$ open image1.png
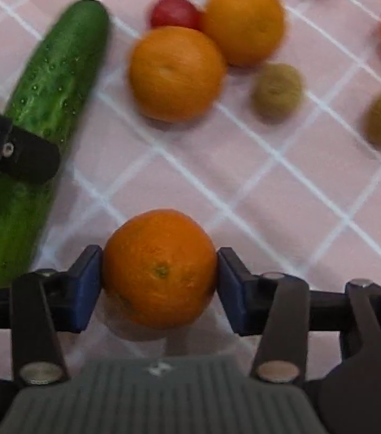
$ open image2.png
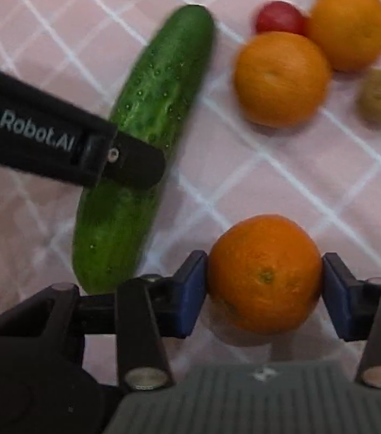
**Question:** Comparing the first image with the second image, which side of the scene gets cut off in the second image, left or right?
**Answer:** right

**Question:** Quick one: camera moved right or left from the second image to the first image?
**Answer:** right

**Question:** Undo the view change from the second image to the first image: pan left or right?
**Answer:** left

